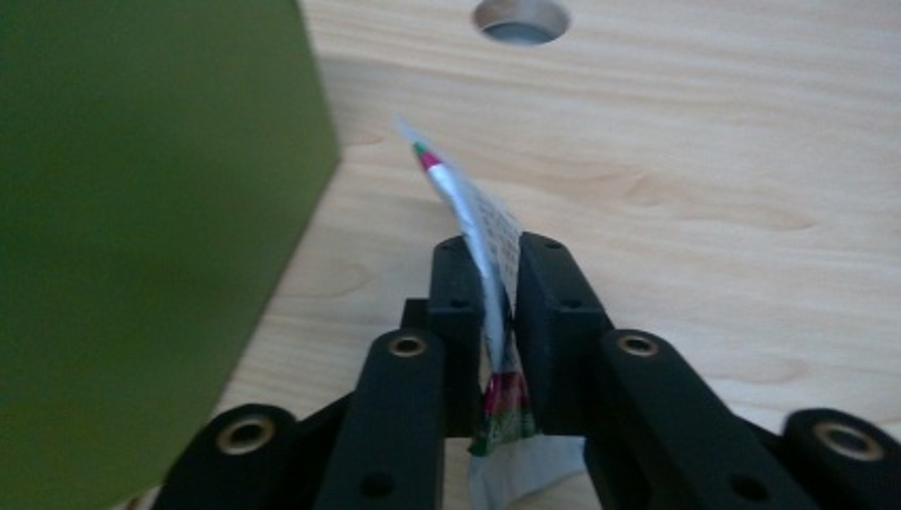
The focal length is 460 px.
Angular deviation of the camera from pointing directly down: 33°
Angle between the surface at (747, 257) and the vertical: 90°
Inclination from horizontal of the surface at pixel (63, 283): 89°
